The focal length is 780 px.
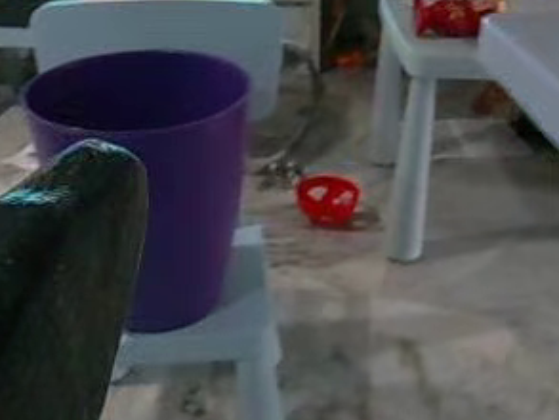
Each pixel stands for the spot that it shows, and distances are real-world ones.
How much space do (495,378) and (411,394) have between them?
15.0 centimetres

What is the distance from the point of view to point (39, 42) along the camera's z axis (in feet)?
3.631

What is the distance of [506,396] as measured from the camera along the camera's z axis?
128.3 centimetres

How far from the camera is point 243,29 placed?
1.120 m

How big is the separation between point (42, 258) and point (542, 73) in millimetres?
584

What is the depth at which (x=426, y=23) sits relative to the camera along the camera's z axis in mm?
1493

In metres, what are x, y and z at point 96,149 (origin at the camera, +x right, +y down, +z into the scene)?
(-0.022, -0.007, 0.094)

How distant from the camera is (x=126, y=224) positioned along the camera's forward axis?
0.095 metres

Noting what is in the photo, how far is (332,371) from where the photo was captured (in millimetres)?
1347

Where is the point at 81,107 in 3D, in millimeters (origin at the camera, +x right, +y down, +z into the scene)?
(-259, -135, 1014)

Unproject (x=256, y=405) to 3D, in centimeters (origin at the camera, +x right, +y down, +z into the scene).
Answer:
(-3.0, 25.7, 106.4)

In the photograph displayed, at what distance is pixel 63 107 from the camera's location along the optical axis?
3.245 feet

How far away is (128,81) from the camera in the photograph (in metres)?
1.037

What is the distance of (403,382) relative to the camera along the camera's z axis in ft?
4.315
